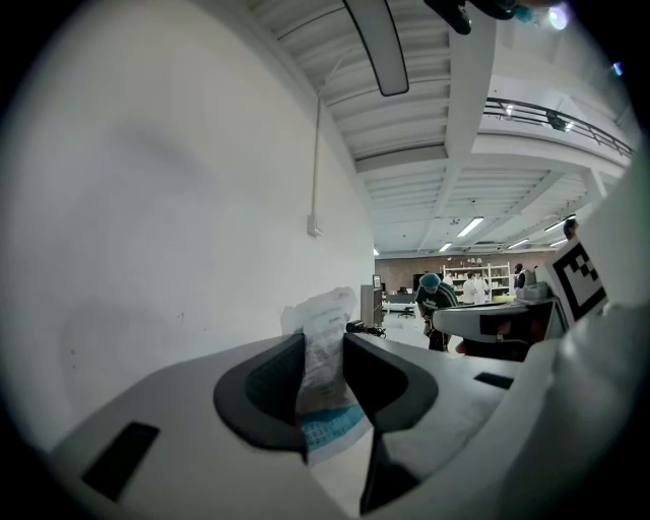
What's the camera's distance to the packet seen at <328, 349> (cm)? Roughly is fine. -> 10 centimeters
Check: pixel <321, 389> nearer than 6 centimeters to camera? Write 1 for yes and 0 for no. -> 0
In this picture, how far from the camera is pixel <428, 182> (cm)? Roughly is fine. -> 206 centimeters
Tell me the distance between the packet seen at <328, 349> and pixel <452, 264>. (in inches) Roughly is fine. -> 269 inches
